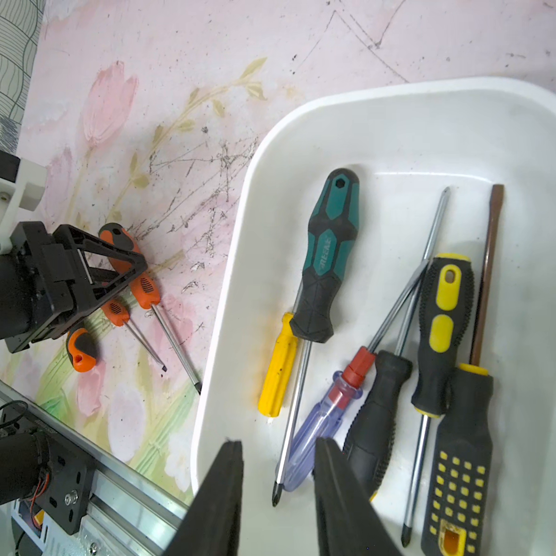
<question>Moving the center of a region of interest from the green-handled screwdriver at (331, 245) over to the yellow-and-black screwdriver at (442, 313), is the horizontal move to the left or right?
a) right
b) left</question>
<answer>a</answer>
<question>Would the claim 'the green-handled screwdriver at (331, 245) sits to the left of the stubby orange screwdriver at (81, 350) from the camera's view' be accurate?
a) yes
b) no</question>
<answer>b</answer>
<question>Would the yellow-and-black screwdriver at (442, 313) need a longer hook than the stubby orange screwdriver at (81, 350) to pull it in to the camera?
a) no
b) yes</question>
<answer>a</answer>
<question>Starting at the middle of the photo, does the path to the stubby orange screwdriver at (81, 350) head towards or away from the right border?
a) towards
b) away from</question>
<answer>b</answer>
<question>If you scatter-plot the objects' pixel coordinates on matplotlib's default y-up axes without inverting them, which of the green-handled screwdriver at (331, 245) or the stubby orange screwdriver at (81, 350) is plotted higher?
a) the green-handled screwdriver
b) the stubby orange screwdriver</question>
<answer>b</answer>
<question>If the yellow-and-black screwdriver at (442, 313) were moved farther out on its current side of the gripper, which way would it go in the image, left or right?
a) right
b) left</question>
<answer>a</answer>
